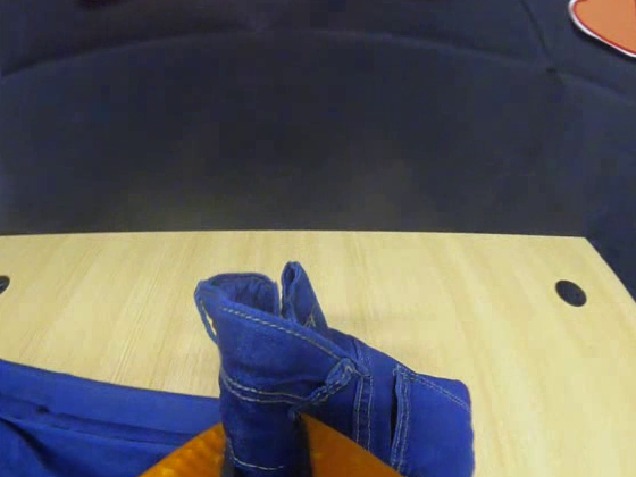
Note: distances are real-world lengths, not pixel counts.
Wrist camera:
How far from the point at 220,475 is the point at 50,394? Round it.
approximately 32 cm
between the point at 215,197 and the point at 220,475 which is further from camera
the point at 215,197
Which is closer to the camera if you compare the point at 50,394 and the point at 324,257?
the point at 50,394
